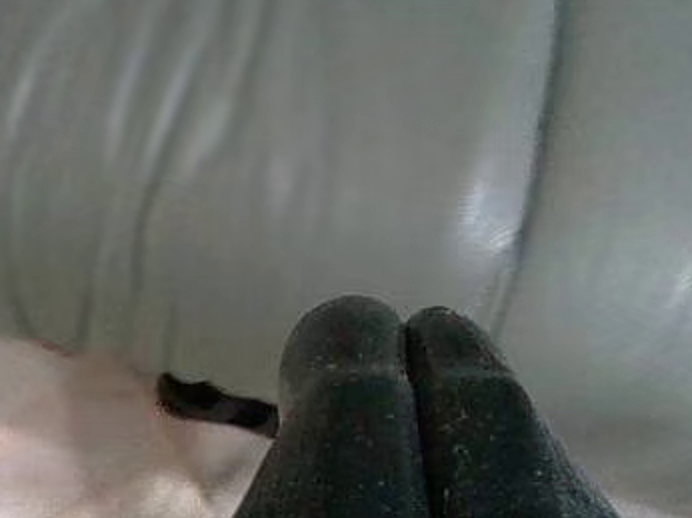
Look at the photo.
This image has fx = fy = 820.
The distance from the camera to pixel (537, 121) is 36 centimeters.
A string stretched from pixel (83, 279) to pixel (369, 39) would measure 16 centimeters.
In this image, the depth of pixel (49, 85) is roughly 32 centimeters.
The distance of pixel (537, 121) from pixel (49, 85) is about 20 centimeters.
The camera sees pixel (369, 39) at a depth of 35 centimeters.
